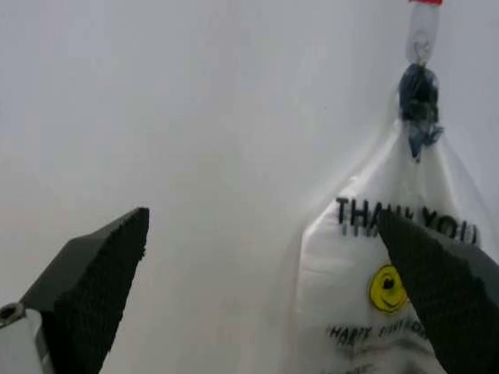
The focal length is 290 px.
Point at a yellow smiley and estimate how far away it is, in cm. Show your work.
Location: (389, 298)
Edges: (377, 272), (397, 311)
Apparent size = √((397 - 377)² + (311 - 272)²) = 44 px
True size ≈ 6.7 cm
Distance from the camera = focal length × true size / apparent size = 290 × 6.7 / 44 = 44.2 cm
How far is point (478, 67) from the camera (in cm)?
44.2
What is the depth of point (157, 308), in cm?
48.3
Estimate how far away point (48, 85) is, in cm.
41.3
